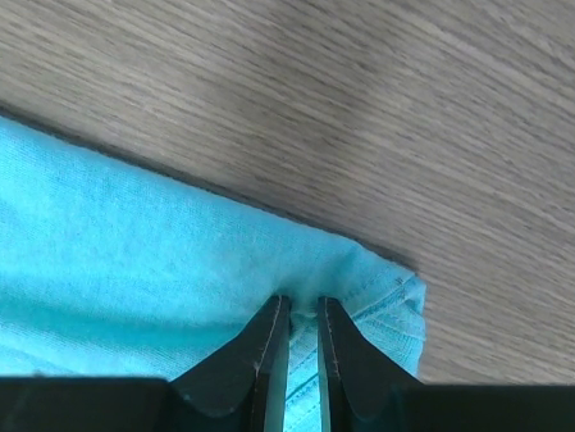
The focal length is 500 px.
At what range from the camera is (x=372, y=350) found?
0.10 meters

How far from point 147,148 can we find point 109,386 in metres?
0.11

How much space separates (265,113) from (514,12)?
2.66 inches

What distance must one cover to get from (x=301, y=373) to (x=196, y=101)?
8.9cm

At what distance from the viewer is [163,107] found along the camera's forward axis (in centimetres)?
13.0

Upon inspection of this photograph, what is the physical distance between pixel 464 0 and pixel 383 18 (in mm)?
21

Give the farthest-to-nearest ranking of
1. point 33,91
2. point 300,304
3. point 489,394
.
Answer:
1. point 300,304
2. point 33,91
3. point 489,394

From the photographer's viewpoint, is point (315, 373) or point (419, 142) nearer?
point (419, 142)

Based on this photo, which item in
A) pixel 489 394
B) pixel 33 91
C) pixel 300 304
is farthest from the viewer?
pixel 300 304

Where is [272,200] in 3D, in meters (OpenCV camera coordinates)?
(-0.004, -0.004, 0.141)

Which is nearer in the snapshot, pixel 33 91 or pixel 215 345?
pixel 33 91

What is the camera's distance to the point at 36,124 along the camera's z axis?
13.0 centimetres

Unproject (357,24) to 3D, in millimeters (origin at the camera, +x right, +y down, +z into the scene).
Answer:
(17, -47, 126)

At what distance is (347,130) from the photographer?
135 mm

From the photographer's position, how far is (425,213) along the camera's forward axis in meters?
0.14

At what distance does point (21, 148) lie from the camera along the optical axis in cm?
12.8

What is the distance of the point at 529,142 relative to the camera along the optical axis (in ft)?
0.46

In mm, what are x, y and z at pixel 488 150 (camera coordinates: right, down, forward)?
(56, -18, 139)

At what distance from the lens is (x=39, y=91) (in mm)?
127

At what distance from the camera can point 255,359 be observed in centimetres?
9.4

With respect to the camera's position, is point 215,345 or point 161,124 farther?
point 215,345

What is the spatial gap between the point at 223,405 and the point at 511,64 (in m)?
0.11

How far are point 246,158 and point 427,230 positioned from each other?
57 mm
